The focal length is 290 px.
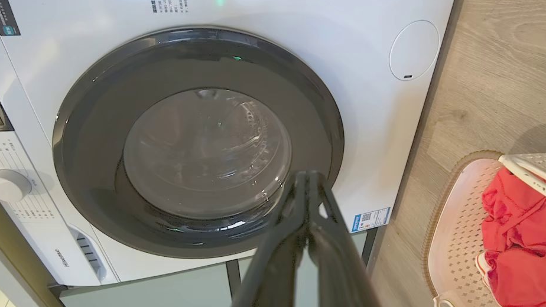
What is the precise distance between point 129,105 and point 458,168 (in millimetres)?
515

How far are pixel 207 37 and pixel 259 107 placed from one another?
0.162 metres

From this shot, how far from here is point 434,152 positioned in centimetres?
63.5

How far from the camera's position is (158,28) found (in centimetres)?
43.2

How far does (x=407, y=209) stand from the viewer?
0.774m

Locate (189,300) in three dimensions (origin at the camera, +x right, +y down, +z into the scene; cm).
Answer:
(-21.4, 38.3, 81.1)

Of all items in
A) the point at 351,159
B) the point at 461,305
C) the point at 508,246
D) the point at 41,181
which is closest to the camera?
the point at 508,246

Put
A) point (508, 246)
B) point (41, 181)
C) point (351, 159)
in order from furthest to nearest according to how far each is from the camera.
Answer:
point (351, 159)
point (41, 181)
point (508, 246)

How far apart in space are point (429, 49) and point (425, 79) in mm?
62

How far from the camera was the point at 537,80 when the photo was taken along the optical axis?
389mm

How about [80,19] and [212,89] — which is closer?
[80,19]

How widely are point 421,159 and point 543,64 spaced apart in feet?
1.116

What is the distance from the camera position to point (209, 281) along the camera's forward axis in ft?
2.573

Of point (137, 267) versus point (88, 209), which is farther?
point (137, 267)

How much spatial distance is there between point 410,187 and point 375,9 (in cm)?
47.2

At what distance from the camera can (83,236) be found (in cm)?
61.5

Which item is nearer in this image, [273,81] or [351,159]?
[273,81]

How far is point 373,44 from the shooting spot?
50.4 cm

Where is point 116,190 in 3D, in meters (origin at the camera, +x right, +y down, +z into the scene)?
(-0.283, 0.067, 0.568)

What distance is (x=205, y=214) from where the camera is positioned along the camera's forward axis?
65.4 cm

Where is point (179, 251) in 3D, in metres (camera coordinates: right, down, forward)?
(-0.195, 0.204, 0.653)

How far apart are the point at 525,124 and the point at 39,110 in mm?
759

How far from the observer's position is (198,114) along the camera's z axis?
1.766 ft
